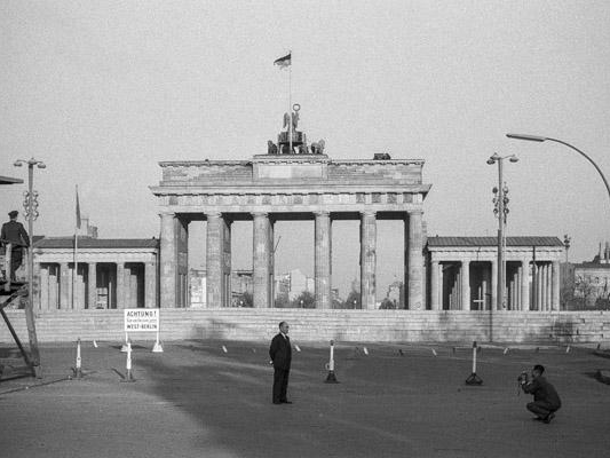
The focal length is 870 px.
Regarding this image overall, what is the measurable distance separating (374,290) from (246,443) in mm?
62960

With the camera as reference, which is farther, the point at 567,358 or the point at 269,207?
the point at 269,207

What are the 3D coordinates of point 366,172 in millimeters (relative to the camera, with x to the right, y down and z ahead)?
(5515, -5055, 77346)

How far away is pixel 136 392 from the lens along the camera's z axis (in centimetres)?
2165

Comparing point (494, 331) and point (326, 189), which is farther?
point (326, 189)

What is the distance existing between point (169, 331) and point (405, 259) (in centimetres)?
3068

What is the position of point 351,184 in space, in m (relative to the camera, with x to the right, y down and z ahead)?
(4.14, -3.89, 76.56)

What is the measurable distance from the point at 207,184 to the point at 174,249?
6.56 metres

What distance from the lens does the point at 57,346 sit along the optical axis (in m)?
44.6

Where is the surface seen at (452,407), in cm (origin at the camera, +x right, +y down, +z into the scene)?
(322, 388, 1888)

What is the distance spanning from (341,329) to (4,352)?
23.3 m

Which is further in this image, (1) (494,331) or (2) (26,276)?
(1) (494,331)

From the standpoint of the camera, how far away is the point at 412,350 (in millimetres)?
42750

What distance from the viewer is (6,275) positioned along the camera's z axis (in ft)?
79.5

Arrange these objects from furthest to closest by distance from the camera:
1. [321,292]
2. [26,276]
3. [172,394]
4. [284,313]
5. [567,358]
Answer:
[321,292], [284,313], [567,358], [26,276], [172,394]

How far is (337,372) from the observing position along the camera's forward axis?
28.7 meters

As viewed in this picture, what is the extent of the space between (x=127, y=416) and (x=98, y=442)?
3348 millimetres

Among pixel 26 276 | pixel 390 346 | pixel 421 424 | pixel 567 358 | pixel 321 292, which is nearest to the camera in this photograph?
pixel 421 424

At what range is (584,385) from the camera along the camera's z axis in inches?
980

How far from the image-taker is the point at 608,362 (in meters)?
34.7

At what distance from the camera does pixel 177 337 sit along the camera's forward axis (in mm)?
53346

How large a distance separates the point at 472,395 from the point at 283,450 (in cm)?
981

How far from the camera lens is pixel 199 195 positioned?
3071 inches
